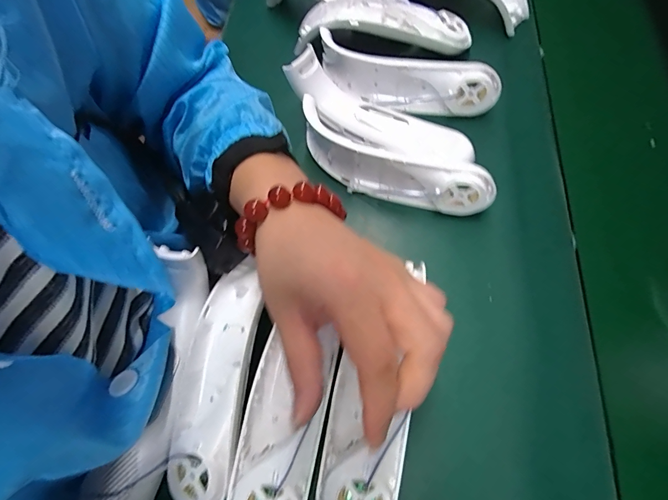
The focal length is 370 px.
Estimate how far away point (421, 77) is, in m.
0.364
